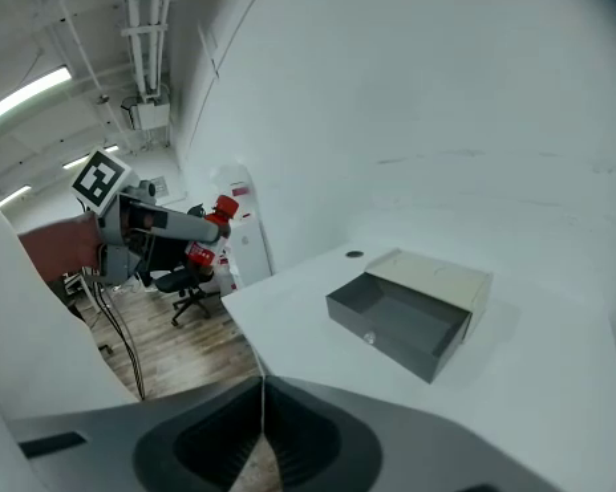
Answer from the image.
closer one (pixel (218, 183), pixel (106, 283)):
Pixel (106, 283)
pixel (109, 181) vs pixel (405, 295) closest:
Pixel (109, 181)
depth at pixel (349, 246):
32.0 inches
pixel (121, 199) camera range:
6.1 inches
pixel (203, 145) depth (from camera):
78.5 inches
